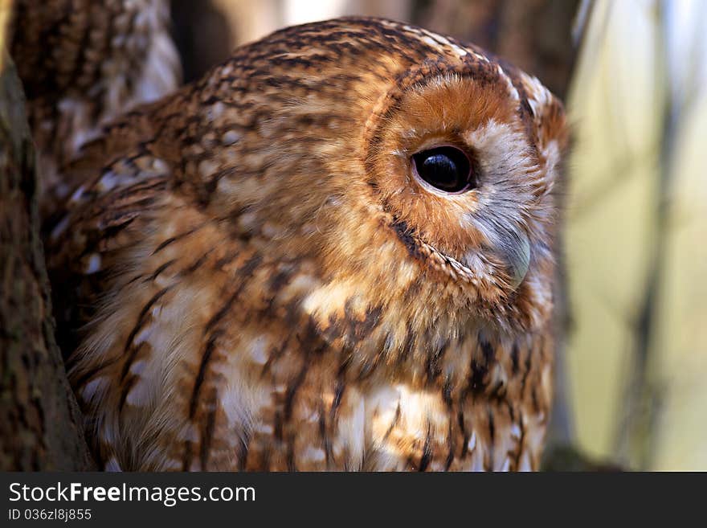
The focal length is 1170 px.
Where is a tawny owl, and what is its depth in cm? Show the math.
Pixel: (320, 259)
Edges: (63, 328), (553, 187)
Span in the image = √((553 - 63)² + (328 - 187)²) = 510 px
Real span ≈ 14.0 cm
Depth = focal length · real span / span in the image = 1170 · 14.0 / 510 = 32.1 cm
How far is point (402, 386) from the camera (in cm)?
33.2
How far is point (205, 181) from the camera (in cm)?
32.8
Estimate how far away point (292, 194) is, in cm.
31.8
